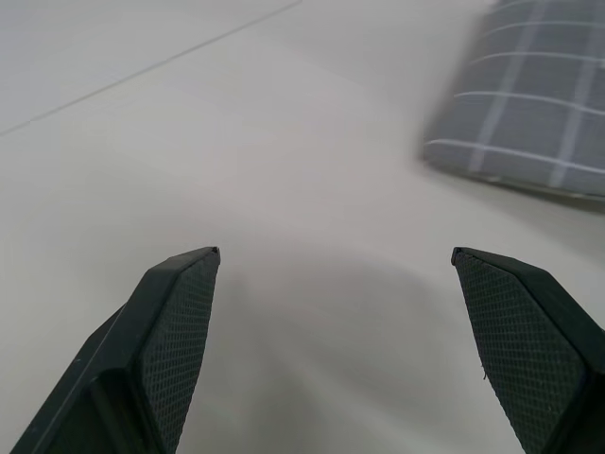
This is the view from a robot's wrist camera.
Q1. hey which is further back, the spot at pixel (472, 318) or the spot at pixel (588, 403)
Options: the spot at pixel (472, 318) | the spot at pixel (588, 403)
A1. the spot at pixel (472, 318)

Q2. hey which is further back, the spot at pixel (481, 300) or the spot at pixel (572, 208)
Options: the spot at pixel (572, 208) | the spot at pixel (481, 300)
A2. the spot at pixel (572, 208)

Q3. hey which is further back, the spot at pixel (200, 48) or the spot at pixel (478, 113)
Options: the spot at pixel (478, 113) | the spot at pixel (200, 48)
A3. the spot at pixel (200, 48)

